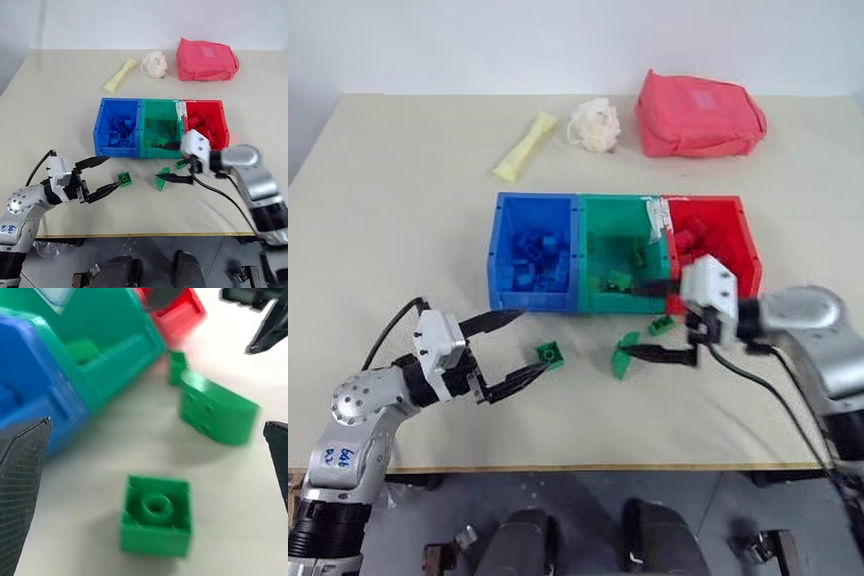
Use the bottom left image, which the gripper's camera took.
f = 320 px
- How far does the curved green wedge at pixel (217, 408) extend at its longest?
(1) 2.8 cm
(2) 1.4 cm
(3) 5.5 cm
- 3
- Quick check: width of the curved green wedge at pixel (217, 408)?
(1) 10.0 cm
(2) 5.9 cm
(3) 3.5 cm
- 3
